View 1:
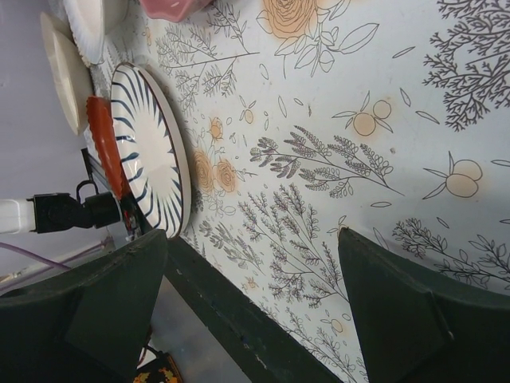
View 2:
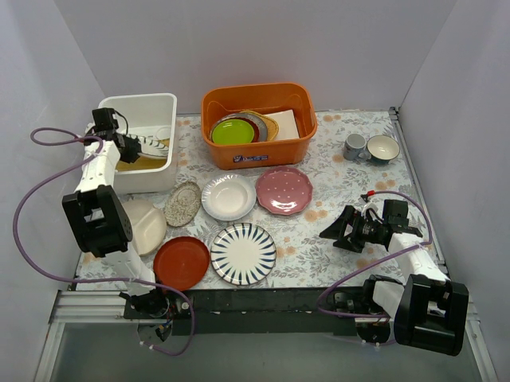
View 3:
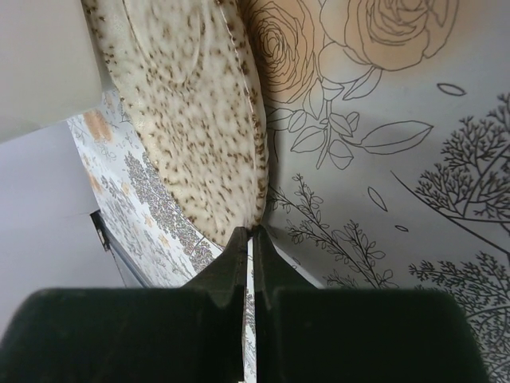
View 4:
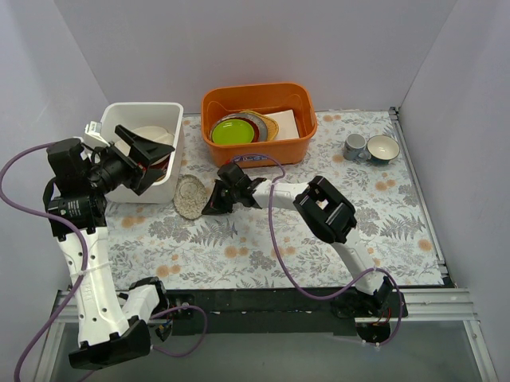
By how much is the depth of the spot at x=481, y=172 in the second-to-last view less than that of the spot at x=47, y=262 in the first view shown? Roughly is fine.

738 mm

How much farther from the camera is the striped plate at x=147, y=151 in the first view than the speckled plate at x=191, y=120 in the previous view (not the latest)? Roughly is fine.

227 mm

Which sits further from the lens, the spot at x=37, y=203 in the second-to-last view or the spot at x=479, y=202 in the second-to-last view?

the spot at x=37, y=203 in the second-to-last view

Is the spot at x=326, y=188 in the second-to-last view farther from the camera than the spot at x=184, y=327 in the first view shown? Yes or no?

no

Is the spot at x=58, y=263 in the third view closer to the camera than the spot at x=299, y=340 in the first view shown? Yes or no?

no

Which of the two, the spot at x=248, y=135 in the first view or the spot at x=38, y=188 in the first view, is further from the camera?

the spot at x=38, y=188 in the first view

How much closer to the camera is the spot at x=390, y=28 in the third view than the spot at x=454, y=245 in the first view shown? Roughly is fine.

52 mm

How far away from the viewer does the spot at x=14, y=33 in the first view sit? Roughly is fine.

662 mm

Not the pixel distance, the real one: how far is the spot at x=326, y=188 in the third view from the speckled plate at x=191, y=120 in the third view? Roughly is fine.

77 mm

